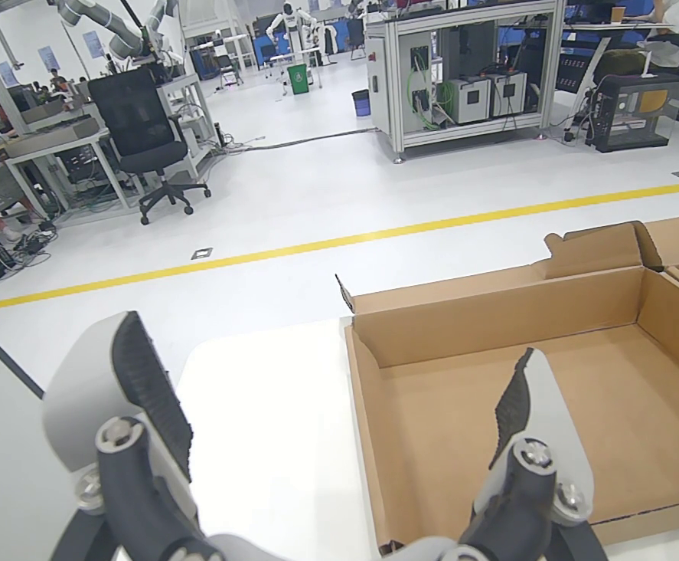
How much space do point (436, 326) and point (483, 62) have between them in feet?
11.79

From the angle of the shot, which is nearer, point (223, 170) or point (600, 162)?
point (600, 162)

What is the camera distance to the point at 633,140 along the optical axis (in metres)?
2.65

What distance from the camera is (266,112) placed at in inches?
202.98

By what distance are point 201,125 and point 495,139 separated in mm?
2899

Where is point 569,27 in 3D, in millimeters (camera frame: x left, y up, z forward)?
(-1586, 1745, 2658)

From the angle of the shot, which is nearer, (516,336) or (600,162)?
(516,336)

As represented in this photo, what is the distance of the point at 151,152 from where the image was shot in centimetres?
288.6

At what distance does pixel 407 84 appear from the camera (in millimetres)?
2915

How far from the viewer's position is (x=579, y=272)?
45.8 cm

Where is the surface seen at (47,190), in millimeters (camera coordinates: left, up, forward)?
(2873, 899, 3547)

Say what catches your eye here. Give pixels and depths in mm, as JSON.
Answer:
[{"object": "cardboard box", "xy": [626, 411], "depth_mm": 308}]

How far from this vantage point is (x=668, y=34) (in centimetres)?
254.5

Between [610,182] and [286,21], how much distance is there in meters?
5.58

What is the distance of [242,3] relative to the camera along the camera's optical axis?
238.05 inches

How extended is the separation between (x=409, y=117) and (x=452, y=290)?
109.84 inches

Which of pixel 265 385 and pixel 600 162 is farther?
pixel 600 162

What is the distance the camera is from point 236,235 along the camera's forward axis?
96.82 inches
